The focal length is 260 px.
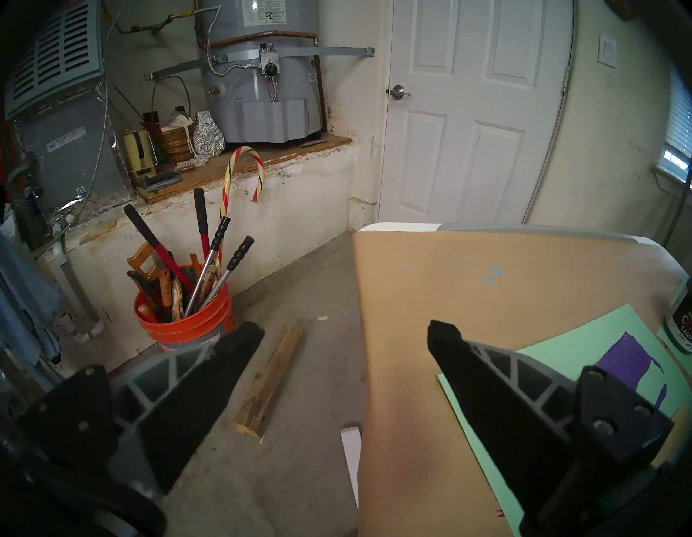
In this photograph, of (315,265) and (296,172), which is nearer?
(296,172)

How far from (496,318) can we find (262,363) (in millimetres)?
1005

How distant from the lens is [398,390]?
0.590 ft

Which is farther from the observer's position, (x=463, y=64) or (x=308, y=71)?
(x=308, y=71)

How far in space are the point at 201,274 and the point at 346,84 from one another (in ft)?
4.162

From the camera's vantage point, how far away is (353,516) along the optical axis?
65.8 cm

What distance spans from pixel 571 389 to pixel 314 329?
1.184 m

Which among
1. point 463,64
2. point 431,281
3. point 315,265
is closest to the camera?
point 431,281

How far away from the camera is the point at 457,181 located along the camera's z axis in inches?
50.08

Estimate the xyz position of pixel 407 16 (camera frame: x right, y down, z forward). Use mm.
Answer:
(286, -1149, 1014)

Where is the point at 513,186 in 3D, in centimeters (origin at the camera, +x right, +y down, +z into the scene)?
(75.0, -35.5, 109.3)

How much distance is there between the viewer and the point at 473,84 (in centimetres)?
101.0

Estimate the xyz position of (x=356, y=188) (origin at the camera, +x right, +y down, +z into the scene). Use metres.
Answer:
(0.077, -0.505, 1.681)

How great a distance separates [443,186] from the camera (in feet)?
4.386

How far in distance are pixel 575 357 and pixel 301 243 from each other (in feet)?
4.692

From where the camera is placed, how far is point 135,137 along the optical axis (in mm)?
870

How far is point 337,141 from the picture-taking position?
1.458 m

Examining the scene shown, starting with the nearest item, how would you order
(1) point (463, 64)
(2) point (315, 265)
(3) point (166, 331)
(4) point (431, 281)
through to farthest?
(4) point (431, 281) < (3) point (166, 331) < (1) point (463, 64) < (2) point (315, 265)

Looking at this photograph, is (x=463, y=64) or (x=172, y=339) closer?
(x=172, y=339)

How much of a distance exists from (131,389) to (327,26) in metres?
1.793

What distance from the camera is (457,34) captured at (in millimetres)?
937

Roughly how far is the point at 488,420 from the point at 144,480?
95 millimetres

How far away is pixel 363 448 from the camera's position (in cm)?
15.8
